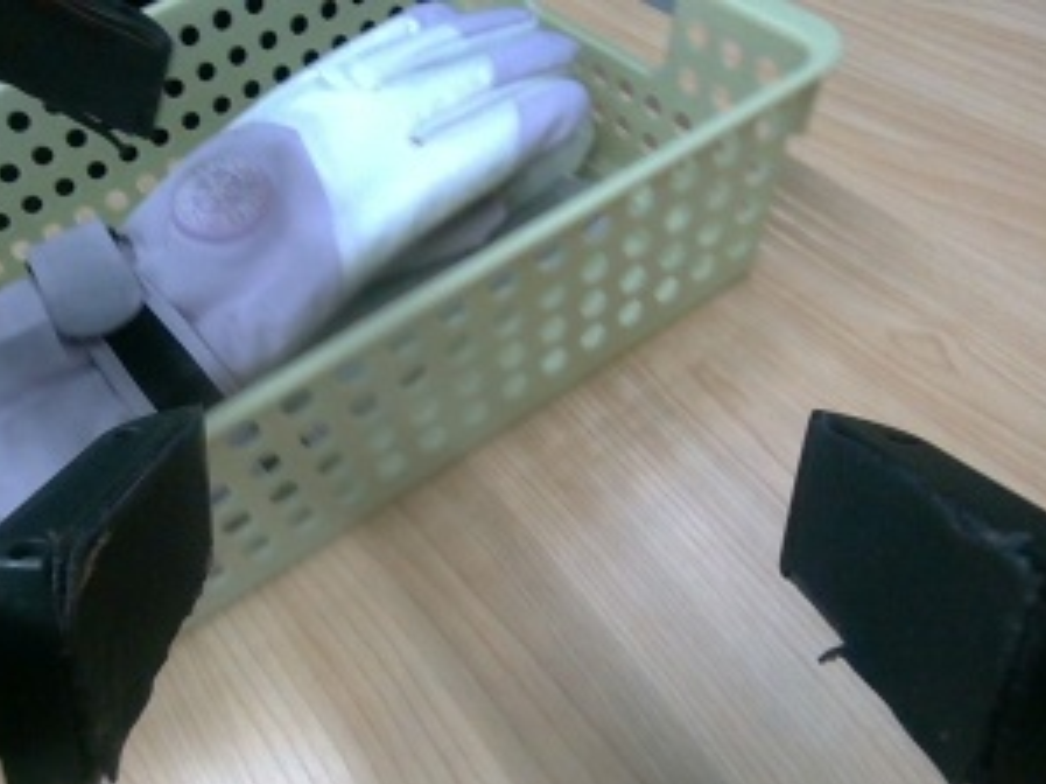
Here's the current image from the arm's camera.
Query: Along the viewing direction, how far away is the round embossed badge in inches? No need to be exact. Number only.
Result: 9
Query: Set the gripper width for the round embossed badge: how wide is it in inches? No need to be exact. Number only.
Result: 1
